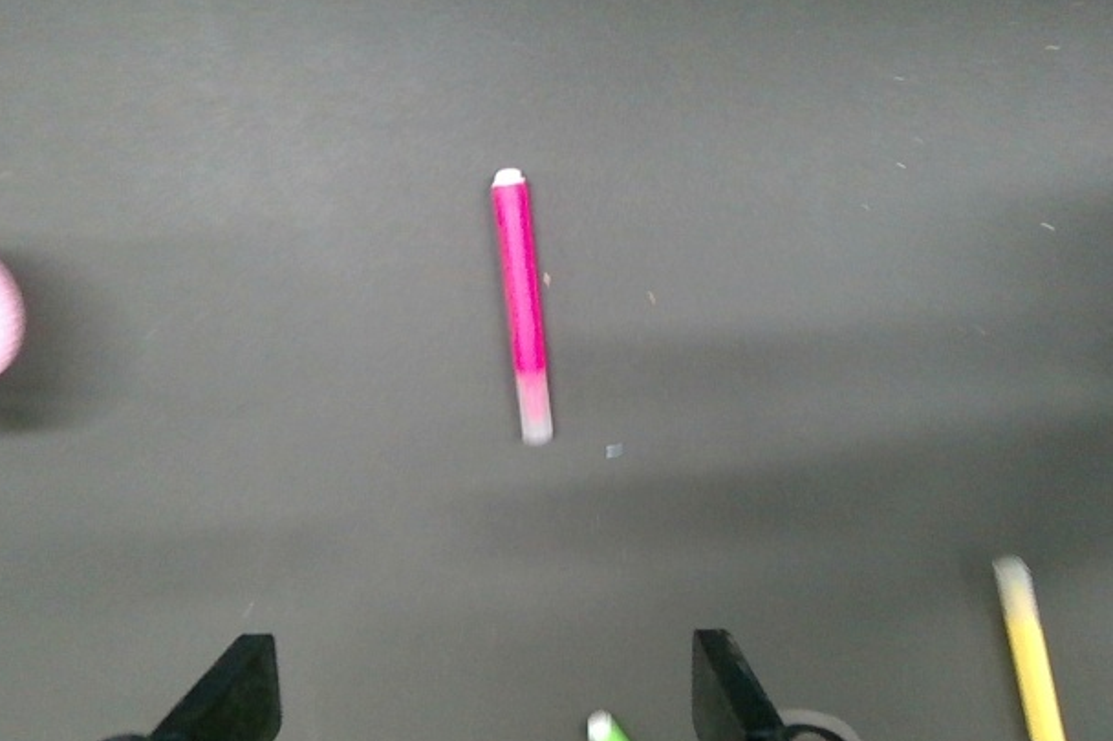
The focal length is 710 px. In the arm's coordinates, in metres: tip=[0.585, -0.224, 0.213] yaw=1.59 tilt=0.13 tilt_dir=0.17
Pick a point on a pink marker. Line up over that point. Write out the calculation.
Pink marker: at (524, 302)
Going straight down, the gripper lands at: (504, 438)
Offset right in the image ≈ 0.012 m
Offset up in the image ≈ 0.072 m
Image right, in the arm's axes = (cos(yaw), sin(yaw)) = (cos(1.59), sin(1.59)) = (-0.019, 1.000)
Image up, in the arm's axes = (-sin(yaw), cos(yaw)) = (-1.000, -0.019)
Move = offset right × image right + offset up × image up = 0.012 × (-0.019, 1.000) + 0.072 × (-1.000, -0.019) = (-0.072, 0.011) m
Target = tip + move = (0.585, -0.224) + (-0.072, 0.011) = (0.513, -0.213) m
Distance to move = √((-0.072)² + 0.011²) = 0.073 m
Lined up before moving (within 0.02 m)? 0.073 ≥ 0.02, so no
